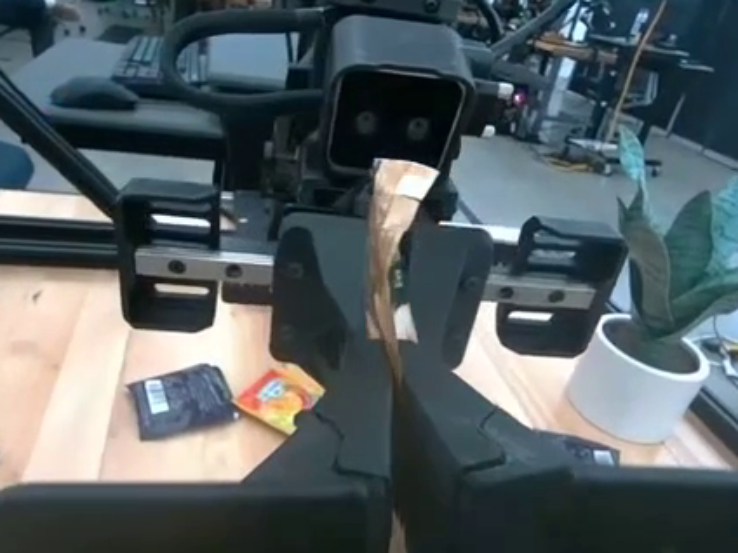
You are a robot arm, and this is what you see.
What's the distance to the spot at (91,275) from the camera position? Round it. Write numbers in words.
Fifty-six centimetres
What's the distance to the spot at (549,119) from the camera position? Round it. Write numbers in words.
Four hundred ninety-one centimetres
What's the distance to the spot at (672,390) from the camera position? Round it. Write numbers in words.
Forty-seven centimetres
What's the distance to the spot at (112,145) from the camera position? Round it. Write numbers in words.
Eighty-one centimetres
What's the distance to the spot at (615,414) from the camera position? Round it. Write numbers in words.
Fifty centimetres
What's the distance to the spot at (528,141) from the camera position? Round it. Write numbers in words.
Four hundred ninety centimetres
